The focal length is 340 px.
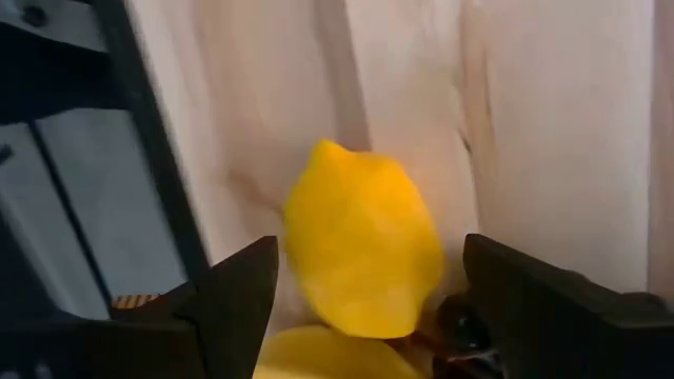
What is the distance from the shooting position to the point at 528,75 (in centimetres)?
11.1

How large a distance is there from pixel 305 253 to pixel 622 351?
8.9cm

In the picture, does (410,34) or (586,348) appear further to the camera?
(410,34)

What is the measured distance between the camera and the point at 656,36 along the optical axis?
97mm

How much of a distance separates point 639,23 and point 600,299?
0.278ft

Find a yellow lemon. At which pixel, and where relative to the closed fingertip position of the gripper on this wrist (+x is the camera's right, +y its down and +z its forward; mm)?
(362, 242), offset (-4, -1, 5)

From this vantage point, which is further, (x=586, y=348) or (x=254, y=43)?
(x=254, y=43)

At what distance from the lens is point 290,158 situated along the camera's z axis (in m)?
0.146

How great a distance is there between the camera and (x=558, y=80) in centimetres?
10.8

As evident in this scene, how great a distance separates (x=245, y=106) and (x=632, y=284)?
0.529 ft

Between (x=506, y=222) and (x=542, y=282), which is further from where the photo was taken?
(x=506, y=222)

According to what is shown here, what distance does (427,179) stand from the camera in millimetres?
130

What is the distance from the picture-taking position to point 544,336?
70 millimetres

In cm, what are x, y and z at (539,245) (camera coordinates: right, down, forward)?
(7.3, 2.1, 12.6)

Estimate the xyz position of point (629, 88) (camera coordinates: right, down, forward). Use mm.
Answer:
(87, -31, 103)

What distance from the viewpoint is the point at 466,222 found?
0.427 ft

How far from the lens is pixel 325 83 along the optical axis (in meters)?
0.134
